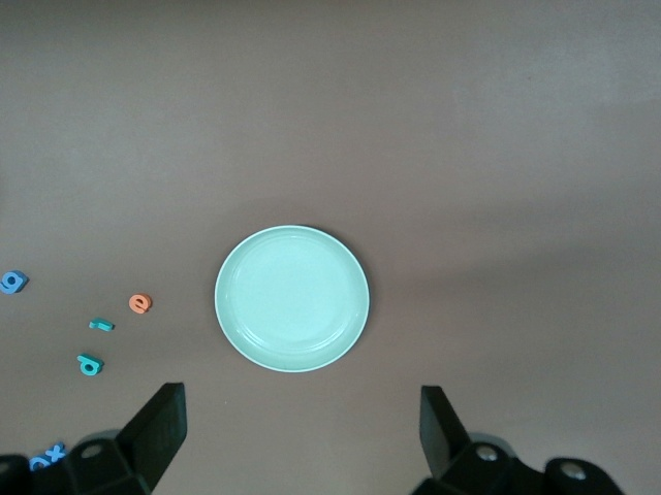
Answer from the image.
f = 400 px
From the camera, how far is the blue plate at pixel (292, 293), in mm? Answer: 533 millimeters.
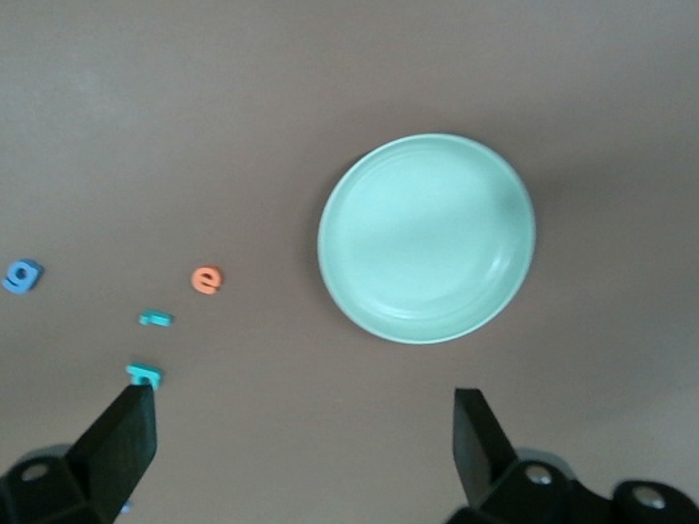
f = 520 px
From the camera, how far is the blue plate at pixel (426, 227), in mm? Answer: 486 millimeters.
